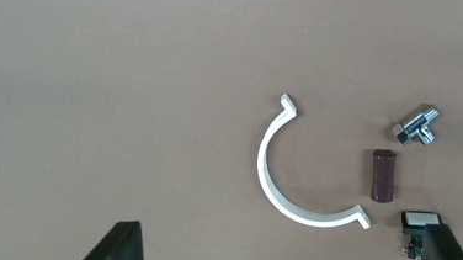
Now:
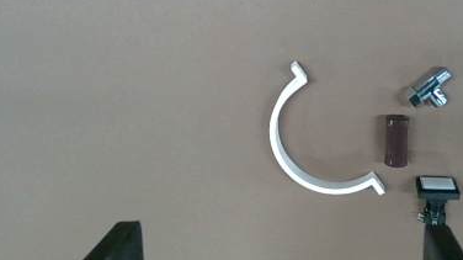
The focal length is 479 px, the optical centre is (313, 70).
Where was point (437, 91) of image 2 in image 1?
[425, 129]
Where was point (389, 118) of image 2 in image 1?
[377, 154]
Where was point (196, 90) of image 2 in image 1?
[186, 118]
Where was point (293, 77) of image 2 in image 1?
[282, 109]
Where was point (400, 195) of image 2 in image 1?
[386, 229]
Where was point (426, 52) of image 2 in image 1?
[415, 89]
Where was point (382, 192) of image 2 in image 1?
[367, 226]
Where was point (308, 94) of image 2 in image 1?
[297, 126]
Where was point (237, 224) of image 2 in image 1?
[222, 253]
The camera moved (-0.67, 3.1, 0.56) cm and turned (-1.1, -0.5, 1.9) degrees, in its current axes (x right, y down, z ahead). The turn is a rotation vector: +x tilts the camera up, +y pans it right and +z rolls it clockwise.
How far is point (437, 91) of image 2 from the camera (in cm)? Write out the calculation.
In image 1: (425, 129)
Lens distortion: small
With the camera's turn undone = (425, 129) rotated by (1.1, 0.5, -1.9) degrees = (431, 116)
Parallax in y = 116 - 91 = 25 px
Pixels from centre = 116 - 70 = 46 px
Depth = (focal length × move down - pixels from centre × move ahead) / parallax = (479 × 3.1 - 46 × 0.56) / 25 = (1484.9 - 25.76) / 25 = 1459.14 / 25 = 58.4 cm
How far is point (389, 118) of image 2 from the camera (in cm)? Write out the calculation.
In image 1: (377, 154)
Lens distortion: small
With the camera's turn undone = (377, 154) rotated by (1.1, 0.5, -1.9) degrees = (384, 142)
Parallax in y = 142 - 118 = 24 px
Pixels from centre = 142 - 70 = 72 px
Depth = (focal length × move down - pixels from centre × move ahead) / parallax = (479 × 3.1 - 72 × 0.56) / 24 = (1484.9 - 40.32) / 24 = 1444.58 / 24 = 60.2 cm
